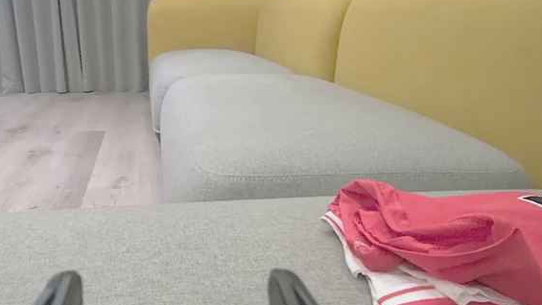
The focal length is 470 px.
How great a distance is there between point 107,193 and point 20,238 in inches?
47.40

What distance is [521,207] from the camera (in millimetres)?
349

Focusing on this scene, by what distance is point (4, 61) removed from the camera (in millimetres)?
3381

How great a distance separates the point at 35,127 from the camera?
92.90 inches

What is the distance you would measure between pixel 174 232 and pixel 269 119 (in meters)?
0.558

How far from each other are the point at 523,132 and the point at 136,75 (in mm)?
3159

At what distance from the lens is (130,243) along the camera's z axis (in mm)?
350

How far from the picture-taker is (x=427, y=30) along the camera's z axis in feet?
4.078

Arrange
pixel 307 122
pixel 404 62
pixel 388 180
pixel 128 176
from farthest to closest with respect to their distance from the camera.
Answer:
pixel 128 176 → pixel 404 62 → pixel 307 122 → pixel 388 180

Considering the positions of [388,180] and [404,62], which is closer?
[388,180]

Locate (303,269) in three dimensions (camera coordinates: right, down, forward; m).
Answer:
(0.023, 0.080, 0.325)

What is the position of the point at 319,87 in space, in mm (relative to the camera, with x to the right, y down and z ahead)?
(122, -166, 1358)

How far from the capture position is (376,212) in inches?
13.31

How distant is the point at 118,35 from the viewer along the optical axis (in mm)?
3569

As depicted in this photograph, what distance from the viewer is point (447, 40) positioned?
116.4cm

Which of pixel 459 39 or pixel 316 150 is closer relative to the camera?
pixel 316 150

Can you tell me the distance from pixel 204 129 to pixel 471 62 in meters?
0.555

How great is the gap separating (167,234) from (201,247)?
4.0cm

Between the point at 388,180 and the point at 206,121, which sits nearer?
the point at 388,180

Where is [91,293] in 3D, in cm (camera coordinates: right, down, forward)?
(-11.2, 8.7, 27.3)

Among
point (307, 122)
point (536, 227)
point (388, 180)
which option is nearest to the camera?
point (536, 227)

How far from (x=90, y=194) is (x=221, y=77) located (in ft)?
1.828

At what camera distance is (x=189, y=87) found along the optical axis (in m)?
1.384
